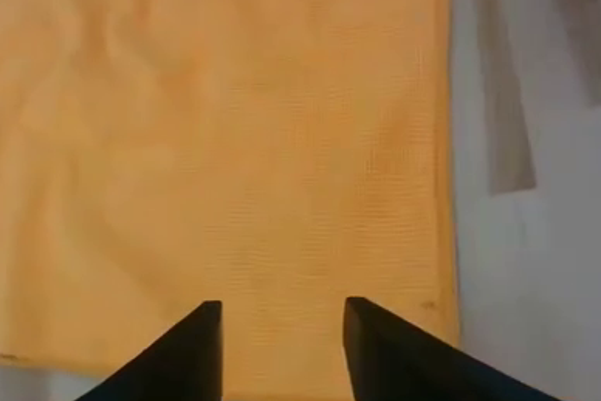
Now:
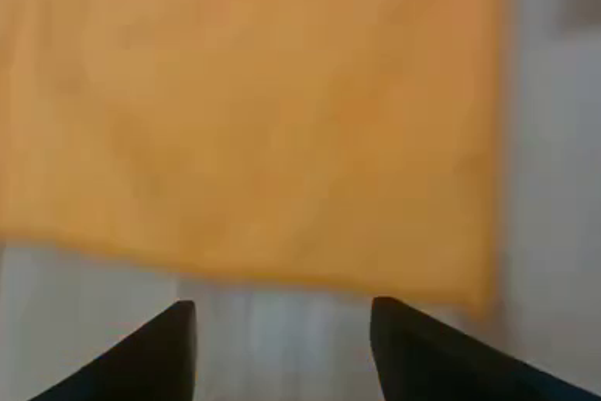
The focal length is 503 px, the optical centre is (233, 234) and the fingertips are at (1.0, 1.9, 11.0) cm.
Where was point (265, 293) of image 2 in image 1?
out of view
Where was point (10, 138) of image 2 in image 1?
[48, 276]
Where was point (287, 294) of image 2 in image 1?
out of view
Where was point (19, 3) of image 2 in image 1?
[48, 154]
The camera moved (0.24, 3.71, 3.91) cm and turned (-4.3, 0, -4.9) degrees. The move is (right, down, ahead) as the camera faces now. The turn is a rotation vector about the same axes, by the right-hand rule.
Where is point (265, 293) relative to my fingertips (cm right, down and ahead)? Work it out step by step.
In image 1: out of view, so can't triangulate
Depth by eye ≈ 16.5 cm
Right of the camera = (x - centre x) × depth / focal length = (265 - 233) × 16.5 / 503 = 1.0 cm
Down from the camera = (y - centre y) × depth / focal length = (293 - 234) × 16.5 / 503 = 1.9 cm
Offset = (right, down, depth) - fingertips = (1.0, 1.9, 16.5) - (1.0, 1.9, 11.0) = (0.0, 0.0, 5.5) cm
Is that point where the fingertips would close? no
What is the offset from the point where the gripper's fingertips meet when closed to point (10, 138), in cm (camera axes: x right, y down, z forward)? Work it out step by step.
In image 1: (48, 276)
Lens distortion: small
Corrected for the turn = (48, 276) rotated by (4.3, 0, 4.9) degrees = (47, 222)
Parallax in y = 222 - 138 = 84 px
Pixels from centre = 222 - 234 = -12 px
Depth = (focal length × move down - pixels from centre × move ahead) / parallax = (503 × 3.71 - (-12) × 3.91) / 84 = (1866.13 - (-46.92)) / 84 = 1913.05 / 84 = 22.8 cm
Right of the camera = (x - centre x) × depth / focal length = (10 - 233) × 22.8 / 503 = -10.1 cm
Down from the camera = (y - centre y) × depth / focal length = (138 - 234) × 22.8 / 503 = -4.4 cm
Offset = (right, down, depth) - fingertips = (-10.1, -4.4, 22.8) - (1.0, 1.9, 11.0) = (-11.1, -6.3, 11.8) cm
Is that point where the fingertips would close? no
